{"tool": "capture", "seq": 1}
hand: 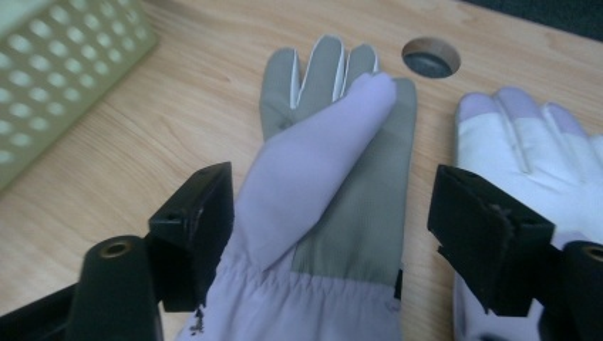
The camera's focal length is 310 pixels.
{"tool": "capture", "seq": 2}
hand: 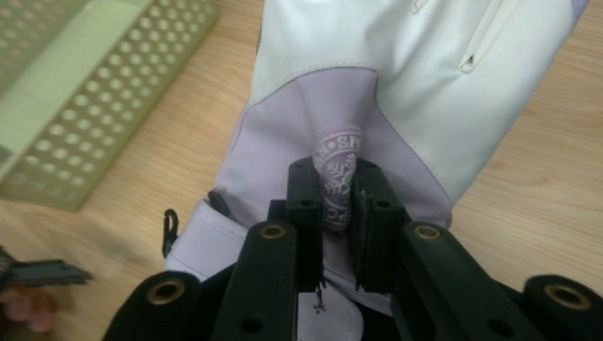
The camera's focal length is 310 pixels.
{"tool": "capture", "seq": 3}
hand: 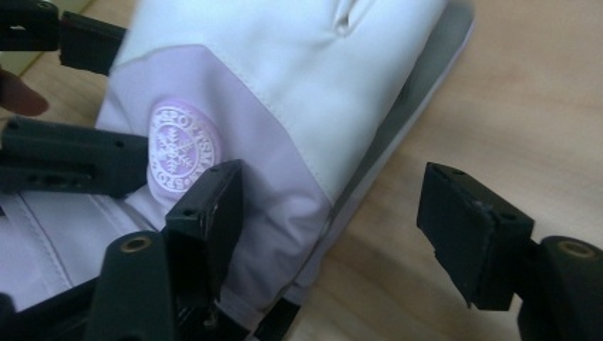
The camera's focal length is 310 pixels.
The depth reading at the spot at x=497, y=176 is 12.5 cm.
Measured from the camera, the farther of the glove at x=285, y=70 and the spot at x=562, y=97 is the spot at x=562, y=97.
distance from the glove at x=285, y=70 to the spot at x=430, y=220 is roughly 6.0 cm
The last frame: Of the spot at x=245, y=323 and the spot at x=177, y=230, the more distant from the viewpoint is the spot at x=245, y=323.
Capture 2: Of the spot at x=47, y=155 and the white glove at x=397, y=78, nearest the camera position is the white glove at x=397, y=78.
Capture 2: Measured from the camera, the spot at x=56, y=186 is 26.7 cm away.
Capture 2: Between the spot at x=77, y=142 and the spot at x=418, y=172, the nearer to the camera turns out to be the spot at x=418, y=172.
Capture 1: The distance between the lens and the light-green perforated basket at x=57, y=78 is 21.2 cm.
